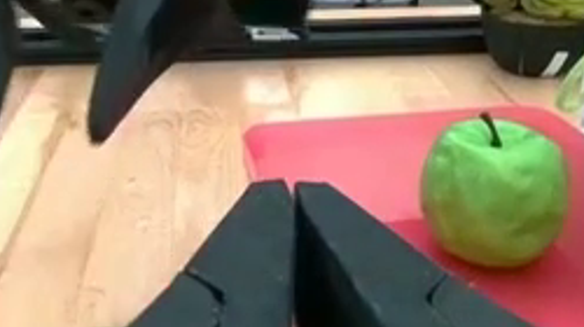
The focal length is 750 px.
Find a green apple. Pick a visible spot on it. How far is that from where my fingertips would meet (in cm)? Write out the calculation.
Where the fingertips would meet: at (289, 203), depth ≈ 10.9 cm
Green apple: at (496, 167), depth ≈ 38.4 cm
Forward = object depth − fingertip depth = 38.4 − 10.9 = 27.5 cm
Right of the fingertips ≈ 13.3 cm
Down from the fingertips ≈ 2.9 cm
Distance = √(forward² + right² + down²) = √(27.5² + 13.3² + 2.9²) = 30.7 cm
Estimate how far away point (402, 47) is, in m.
0.769
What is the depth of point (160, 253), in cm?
44.5
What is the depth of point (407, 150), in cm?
43.5
